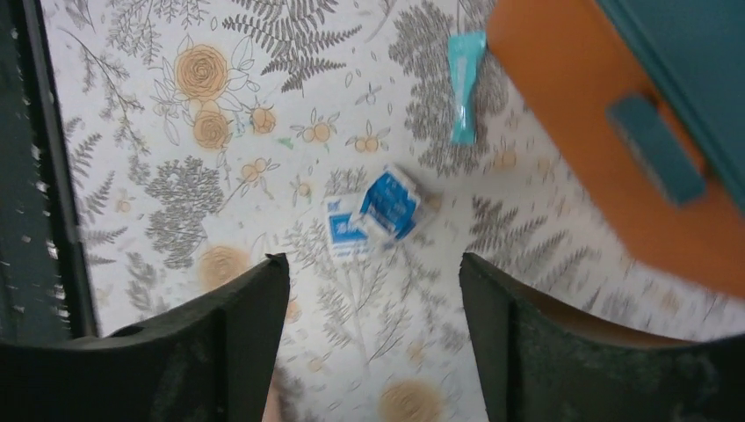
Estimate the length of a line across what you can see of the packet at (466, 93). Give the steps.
Actual span ≈ 7.4 cm
Endpoints: (466, 32), (466, 144)
Apparent span = 144 - 32 = 112 px
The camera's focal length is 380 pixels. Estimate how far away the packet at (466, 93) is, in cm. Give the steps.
Depth = focal length * actual span / apparent span = 380 * 7.4 / 112 = 25.1 cm
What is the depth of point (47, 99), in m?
0.284
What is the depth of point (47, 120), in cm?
28.6
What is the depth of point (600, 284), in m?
0.267
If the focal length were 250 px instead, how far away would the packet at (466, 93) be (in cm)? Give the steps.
Depth = focal length * actual span / apparent span = 250 * 7.4 / 112 = 16.5 cm
